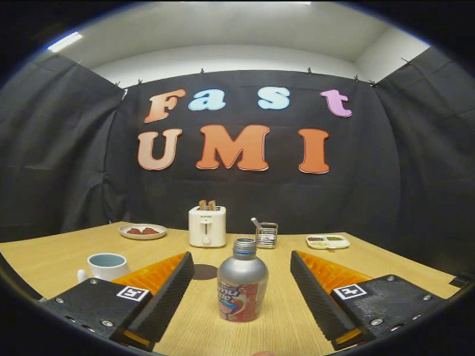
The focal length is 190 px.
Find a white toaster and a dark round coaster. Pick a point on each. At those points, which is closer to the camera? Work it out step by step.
White toaster: at (207, 226), depth ≈ 66.4 cm
Dark round coaster: at (204, 271), depth ≈ 44.9 cm
Comparison: 44.9 < 66.4
Answer: dark round coaster
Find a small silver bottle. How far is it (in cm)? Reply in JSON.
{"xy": [242, 282], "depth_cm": 22.4}
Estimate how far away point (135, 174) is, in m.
0.979
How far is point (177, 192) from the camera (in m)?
0.945
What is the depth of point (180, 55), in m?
1.169
